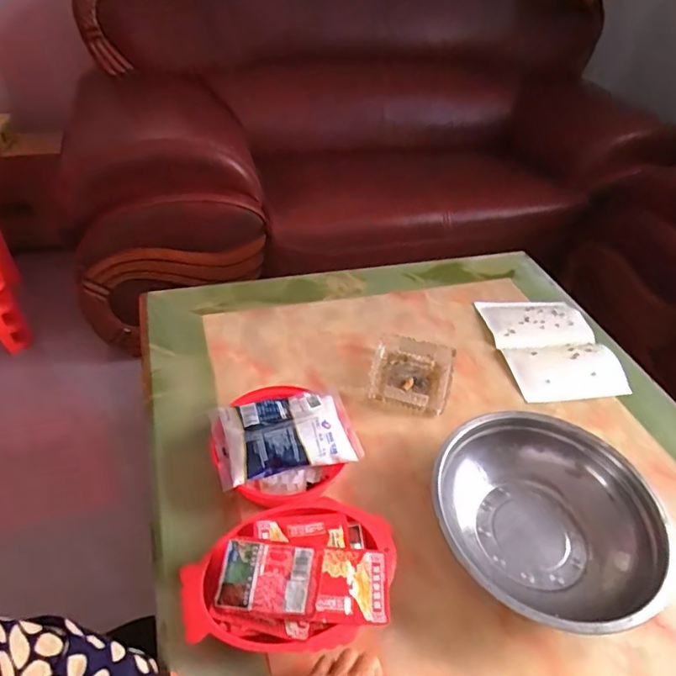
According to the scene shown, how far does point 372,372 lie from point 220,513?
30.1 cm

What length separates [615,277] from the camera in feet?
4.492

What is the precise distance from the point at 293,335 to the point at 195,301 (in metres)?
0.198

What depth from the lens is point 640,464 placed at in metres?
0.721

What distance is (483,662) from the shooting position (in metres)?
0.536

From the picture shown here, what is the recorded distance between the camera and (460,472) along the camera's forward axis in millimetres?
655

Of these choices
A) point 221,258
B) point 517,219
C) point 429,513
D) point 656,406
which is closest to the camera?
point 429,513

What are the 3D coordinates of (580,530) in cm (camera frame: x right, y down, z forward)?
(29.7, 23.6, 64.0)

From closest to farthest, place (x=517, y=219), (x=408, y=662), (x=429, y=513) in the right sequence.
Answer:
(x=408, y=662)
(x=429, y=513)
(x=517, y=219)

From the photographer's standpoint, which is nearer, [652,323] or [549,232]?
[652,323]

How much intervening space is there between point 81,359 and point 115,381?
0.130 metres

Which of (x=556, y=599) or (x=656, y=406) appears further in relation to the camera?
(x=656, y=406)

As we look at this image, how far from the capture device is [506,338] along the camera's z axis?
0.896 meters

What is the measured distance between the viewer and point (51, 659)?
0.289 meters

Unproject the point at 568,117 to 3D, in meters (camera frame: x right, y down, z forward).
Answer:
(0.837, -0.800, 1.893)

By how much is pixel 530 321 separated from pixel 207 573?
2.204 ft

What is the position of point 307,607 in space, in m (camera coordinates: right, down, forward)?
(-0.029, 0.255, 0.494)

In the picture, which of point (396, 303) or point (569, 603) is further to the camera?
point (396, 303)

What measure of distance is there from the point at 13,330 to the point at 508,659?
141.6 cm

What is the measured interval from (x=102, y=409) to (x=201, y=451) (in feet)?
2.693

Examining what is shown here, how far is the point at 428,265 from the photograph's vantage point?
1.065 metres

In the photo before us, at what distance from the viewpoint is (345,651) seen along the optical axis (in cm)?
48.6

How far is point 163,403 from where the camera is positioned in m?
0.744
